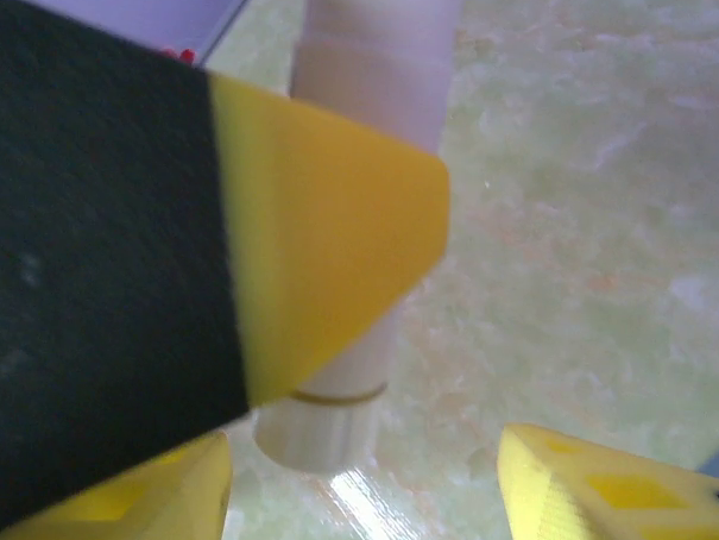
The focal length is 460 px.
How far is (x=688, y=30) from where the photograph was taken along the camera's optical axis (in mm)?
292

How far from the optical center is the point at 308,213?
5.0cm

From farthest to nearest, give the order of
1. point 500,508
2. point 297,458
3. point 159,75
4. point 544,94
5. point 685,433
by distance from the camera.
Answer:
point 544,94
point 500,508
point 685,433
point 297,458
point 159,75

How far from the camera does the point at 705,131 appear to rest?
10.83 inches

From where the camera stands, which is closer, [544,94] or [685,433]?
[685,433]

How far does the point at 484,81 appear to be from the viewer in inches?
13.59

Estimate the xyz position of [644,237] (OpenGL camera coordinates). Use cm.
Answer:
(17.0, 2.0, -27.5)

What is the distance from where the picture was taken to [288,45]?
443 mm

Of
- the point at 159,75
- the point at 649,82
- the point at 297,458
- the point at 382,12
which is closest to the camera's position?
the point at 159,75

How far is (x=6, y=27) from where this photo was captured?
36 millimetres

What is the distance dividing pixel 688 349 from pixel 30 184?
304mm

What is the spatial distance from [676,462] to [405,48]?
27.7 centimetres

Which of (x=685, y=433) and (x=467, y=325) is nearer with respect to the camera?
(x=685, y=433)

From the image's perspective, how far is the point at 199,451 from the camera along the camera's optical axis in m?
0.081

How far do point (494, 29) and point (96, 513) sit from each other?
0.386 meters

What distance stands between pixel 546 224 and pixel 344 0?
269 mm

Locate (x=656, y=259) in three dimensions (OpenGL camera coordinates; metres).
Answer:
(0.174, 0.006, -0.270)

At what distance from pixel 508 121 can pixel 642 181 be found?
9.7 centimetres

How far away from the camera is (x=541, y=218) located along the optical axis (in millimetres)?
304

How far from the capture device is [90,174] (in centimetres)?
4.1

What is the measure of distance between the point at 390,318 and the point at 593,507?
39mm

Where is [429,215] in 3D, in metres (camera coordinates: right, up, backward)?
(0.010, 0.008, -0.066)

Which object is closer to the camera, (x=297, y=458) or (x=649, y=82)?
(x=297, y=458)
